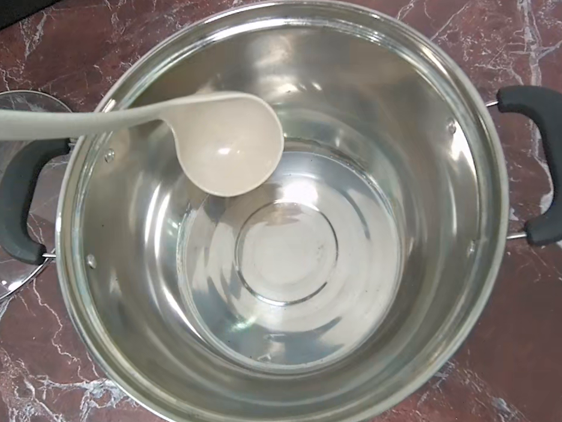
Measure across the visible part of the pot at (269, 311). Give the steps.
Real size ≈ 25.2 cm
Edges: (100, 365), (463, 73)
Apparent size = √((463 - 100)² + (365 - 73)²) = 466 px
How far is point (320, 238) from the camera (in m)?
0.339
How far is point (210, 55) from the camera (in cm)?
30.1
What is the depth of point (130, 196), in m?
0.308
